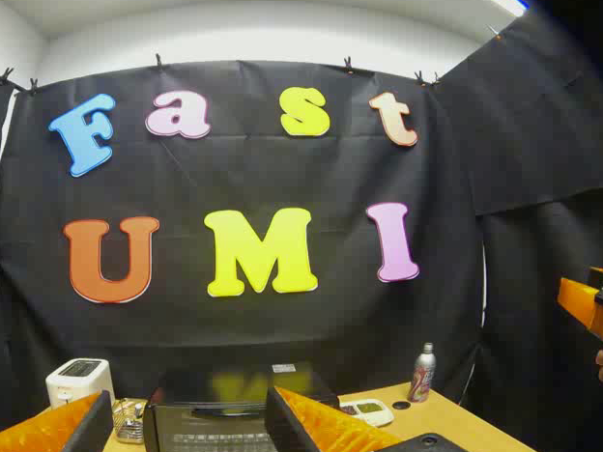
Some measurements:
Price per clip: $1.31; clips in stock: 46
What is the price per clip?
The price per clip is $1.31.
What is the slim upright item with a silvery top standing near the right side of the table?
A metal bottle
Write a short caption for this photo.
Colourful letters spelling "Fast UMI" hang on a black backdrop above a table with an oven and other items.
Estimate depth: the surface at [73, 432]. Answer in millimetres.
That's 64 mm.
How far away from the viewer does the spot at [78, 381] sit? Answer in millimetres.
421 mm from the camera.
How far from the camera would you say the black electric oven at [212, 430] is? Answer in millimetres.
Maybe 368 mm.
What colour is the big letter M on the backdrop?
Yellow
